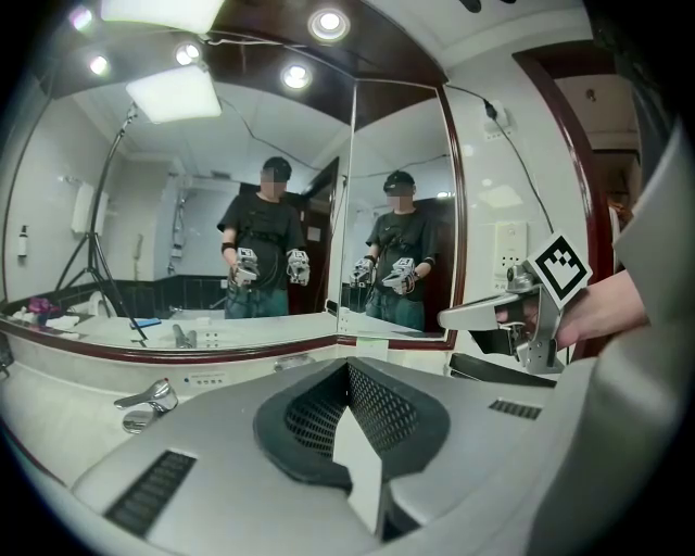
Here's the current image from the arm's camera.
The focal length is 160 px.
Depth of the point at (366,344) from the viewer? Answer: 0.452m
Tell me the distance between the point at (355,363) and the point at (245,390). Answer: 0.067m
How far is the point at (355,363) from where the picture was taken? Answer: 0.101m
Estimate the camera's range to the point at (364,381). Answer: 0.087m
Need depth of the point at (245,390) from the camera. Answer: 0.061m
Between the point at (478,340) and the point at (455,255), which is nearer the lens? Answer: the point at (478,340)
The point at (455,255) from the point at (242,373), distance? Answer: 0.681m
